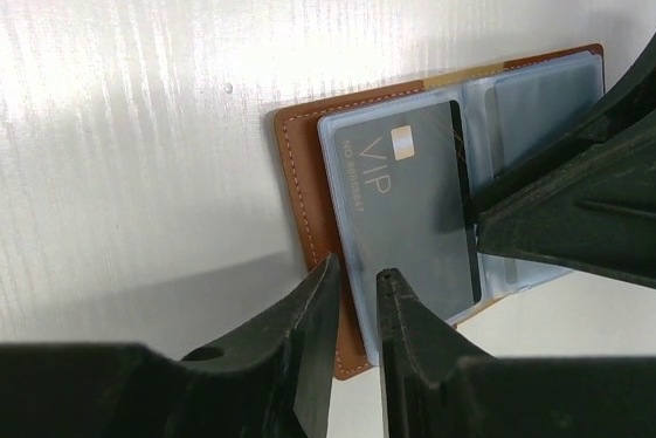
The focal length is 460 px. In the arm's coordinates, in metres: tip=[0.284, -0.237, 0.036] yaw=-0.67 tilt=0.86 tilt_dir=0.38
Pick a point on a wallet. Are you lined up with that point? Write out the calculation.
Wallet: pixel (296, 122)
Where the gripper would land if lowered straight down: (337, 268)
Offset right in the image ≈ -0.012 m
Offset up in the image ≈ 0.051 m
Image right, in the arm's axes = (cos(yaw), sin(yaw)) = (cos(-0.67), sin(-0.67)) = (0.784, -0.621)
Image up, in the arm's axes = (-sin(yaw), cos(yaw)) = (0.621, 0.784)
Move = offset right × image right + offset up × image up = -0.012 × (0.784, -0.621) + 0.051 × (0.621, 0.784) = (0.022, 0.047) m
Goal = tip + move = (0.284, -0.237) + (0.022, 0.047) = (0.306, -0.190) m
Length of the move = √(0.022² + 0.047²) = 0.052 m
Lined up (within 0.02 m)? 0.052 ≥ 0.02, so no
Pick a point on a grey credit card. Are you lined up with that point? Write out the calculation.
Grey credit card: pixel (394, 165)
Where the gripper would land if lowered straight down: (337, 268)
Offset right in the image ≈ 0.021 m
Offset up in the image ≈ 0.036 m
Image right, in the arm's axes = (cos(yaw), sin(yaw)) = (cos(-0.67), sin(-0.67)) = (0.784, -0.621)
Image up, in the arm's axes = (-sin(yaw), cos(yaw)) = (0.621, 0.784)
Move = offset right × image right + offset up × image up = 0.021 × (0.784, -0.621) + 0.036 × (0.621, 0.784) = (0.039, 0.015) m
Goal = tip + move = (0.284, -0.237) + (0.039, 0.015) = (0.323, -0.222) m
Length of the move = √(0.039² + 0.015²) = 0.042 m
Lined up (within 0.02 m)? 0.042 ≥ 0.02, so no
